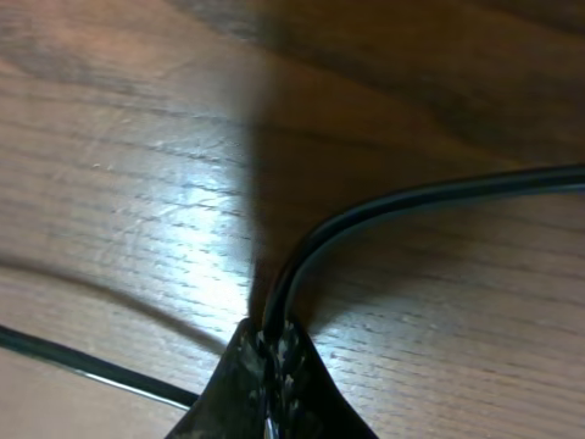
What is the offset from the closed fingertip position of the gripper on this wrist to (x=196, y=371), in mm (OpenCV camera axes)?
(-19, 8, 14)

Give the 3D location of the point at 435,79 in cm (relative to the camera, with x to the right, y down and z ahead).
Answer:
(2.4, -2.4, 6.9)

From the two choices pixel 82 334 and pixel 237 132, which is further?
pixel 82 334

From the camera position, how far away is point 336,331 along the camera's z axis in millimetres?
96

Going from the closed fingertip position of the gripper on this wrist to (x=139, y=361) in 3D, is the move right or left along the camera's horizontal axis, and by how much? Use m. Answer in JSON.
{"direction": "left", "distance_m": 0.036}

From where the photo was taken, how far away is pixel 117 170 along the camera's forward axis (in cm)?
8.3

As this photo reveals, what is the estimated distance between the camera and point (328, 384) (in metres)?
0.068

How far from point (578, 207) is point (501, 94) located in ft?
0.087

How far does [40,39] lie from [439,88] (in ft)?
0.246

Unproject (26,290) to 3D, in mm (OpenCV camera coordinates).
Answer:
(-73, 20, 103)

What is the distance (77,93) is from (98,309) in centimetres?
5.7

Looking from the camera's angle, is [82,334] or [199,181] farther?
[82,334]

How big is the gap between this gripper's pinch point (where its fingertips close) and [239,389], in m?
0.027

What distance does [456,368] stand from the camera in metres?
0.096

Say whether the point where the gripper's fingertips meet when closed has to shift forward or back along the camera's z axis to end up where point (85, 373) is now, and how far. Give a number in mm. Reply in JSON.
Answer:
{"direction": "forward", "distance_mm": 21}

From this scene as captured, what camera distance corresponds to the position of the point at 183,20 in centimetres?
6.9

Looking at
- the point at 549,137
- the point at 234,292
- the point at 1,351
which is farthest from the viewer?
the point at 1,351

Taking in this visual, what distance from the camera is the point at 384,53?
0.068 meters

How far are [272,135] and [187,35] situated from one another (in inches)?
0.93

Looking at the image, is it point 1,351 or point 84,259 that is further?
point 1,351

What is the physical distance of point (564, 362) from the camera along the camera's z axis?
9.2 cm

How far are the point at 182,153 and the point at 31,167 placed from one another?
0.123ft

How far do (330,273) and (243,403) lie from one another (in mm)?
33

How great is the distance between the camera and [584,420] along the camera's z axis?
9.8 centimetres

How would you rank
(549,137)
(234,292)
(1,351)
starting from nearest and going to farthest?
(549,137)
(234,292)
(1,351)

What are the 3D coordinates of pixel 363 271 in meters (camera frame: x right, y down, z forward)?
(0.015, 0.011, 0.087)

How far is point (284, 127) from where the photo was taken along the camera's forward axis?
75 millimetres
